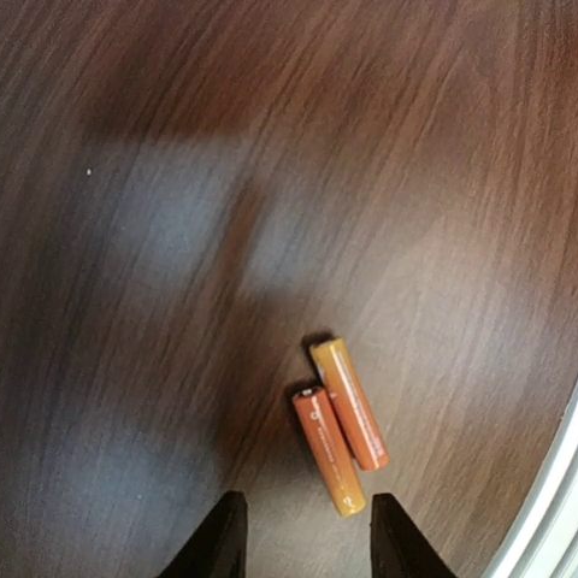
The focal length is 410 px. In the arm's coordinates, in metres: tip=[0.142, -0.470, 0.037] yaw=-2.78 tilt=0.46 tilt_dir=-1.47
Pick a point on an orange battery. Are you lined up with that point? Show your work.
Orange battery: pixel (311, 402)
Going straight down, the gripper lands at: (296, 467)
Offset right in the picture ≈ 0.004 m
Offset up in the picture ≈ 0.024 m
Picture right, in the arm's axes = (cos(yaw), sin(yaw)) = (cos(-2.78), sin(-2.78)) = (-0.935, -0.354)
Picture up, in the arm's axes = (-sin(yaw), cos(yaw)) = (0.354, -0.935)
Move = offset right · picture right + offset up · picture up = 0.004 · (-0.935, -0.354) + 0.024 · (0.354, -0.935) = (0.005, -0.024) m
New position = tip + move = (0.142, -0.470) + (0.005, -0.024) = (0.147, -0.494) m
Length of the move = √(0.005² + (-0.024)²) = 0.025 m
Lined up (within 0.02 m)? 0.025 ≥ 0.02, so no
